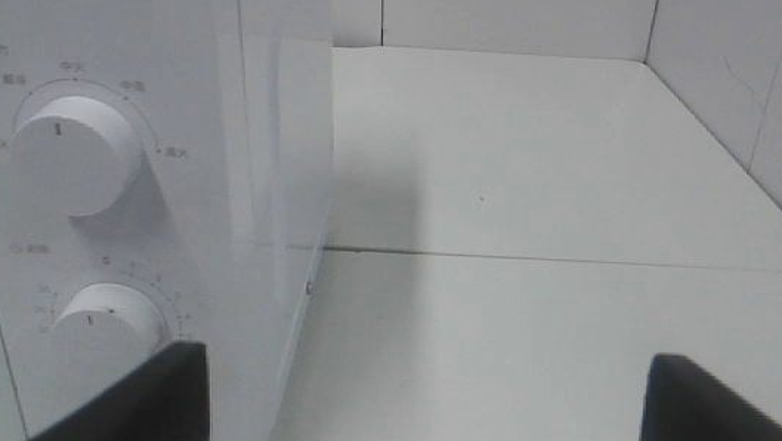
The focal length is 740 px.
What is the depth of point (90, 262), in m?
0.277
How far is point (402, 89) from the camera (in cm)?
93.4
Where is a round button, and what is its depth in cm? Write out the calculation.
Pixel: (77, 153)
Endpoints: (32, 199), (118, 112)
Apparent size = √((118 - 32)² + (199 - 112)²) = 122 px
Physical size ≈ 4.0 cm
Distance = focal length · physical size / apparent size = 740 · 4.0 / 122 = 24.3 cm
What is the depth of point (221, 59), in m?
0.248
